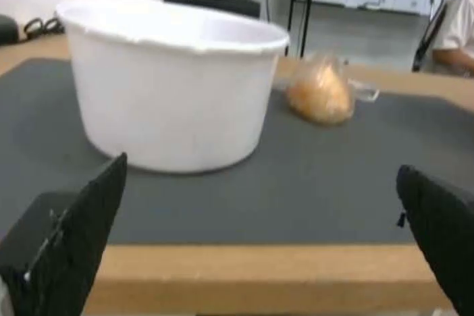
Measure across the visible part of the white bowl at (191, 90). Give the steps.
Actual span ~ 18.2 cm
Endpoints: (73, 72), (267, 103)
Span in pixels = sqrt((267 - 73)**2 + (103 - 72)**2) = 196 px
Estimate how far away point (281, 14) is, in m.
2.817
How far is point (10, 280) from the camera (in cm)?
7.0
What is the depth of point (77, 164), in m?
0.303
